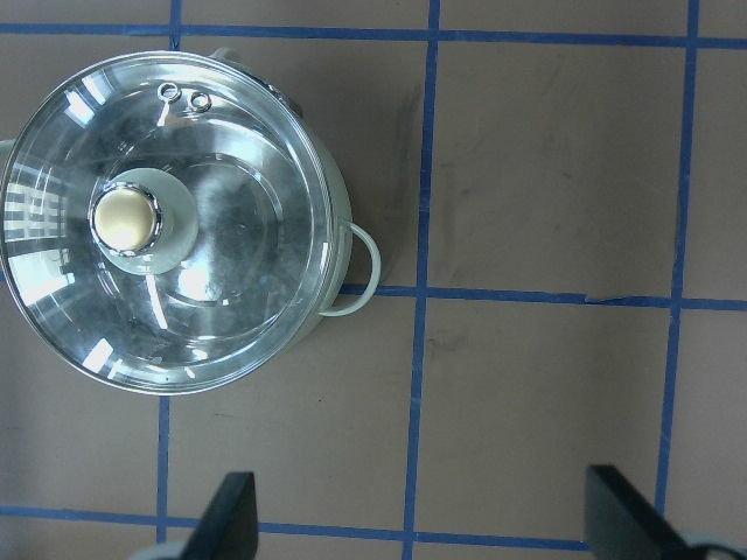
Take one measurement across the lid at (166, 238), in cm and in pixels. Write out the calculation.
True size ≈ 24.0 cm
Endpoints: (151, 52), (179, 393)
Size in the image = sqrt((179 - 151)^2 + (393 - 52)^2) = 342 px
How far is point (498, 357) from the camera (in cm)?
51.4
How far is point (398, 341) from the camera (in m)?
0.517
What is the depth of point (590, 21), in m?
0.494
